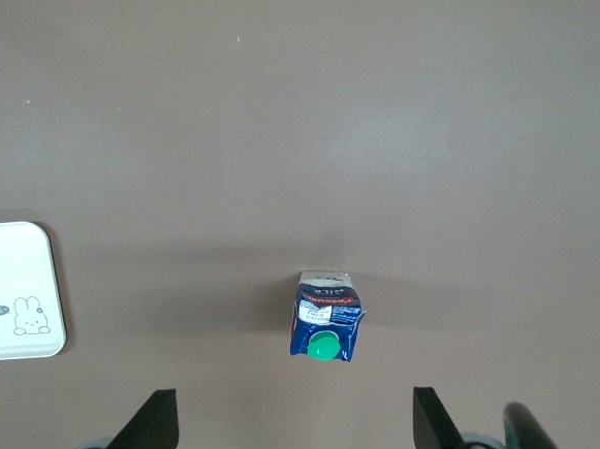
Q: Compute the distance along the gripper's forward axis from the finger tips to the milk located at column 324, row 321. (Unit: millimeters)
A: 255
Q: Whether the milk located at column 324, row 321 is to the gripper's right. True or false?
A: true
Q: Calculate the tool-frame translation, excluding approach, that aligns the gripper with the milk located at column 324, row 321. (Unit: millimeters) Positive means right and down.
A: (17, 46)
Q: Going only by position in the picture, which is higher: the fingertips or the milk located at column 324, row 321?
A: the milk located at column 324, row 321
